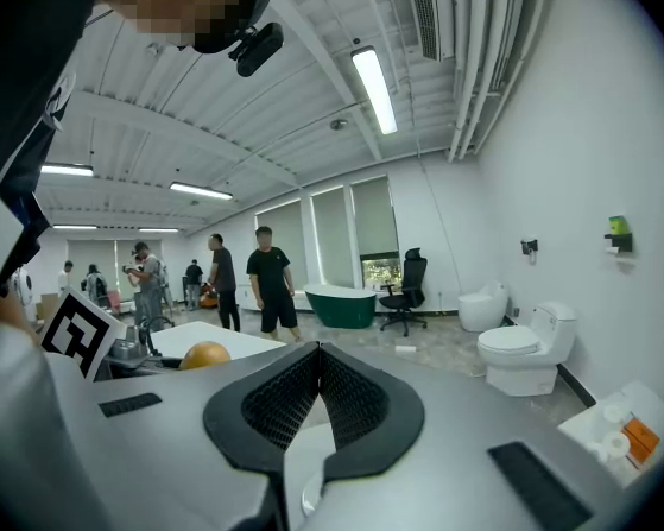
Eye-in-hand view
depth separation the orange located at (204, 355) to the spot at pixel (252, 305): 3.73 m
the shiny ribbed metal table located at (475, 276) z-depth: No shiny ribbed metal table in view
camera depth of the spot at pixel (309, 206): 3.67 m
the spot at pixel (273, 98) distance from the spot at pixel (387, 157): 1.99 m
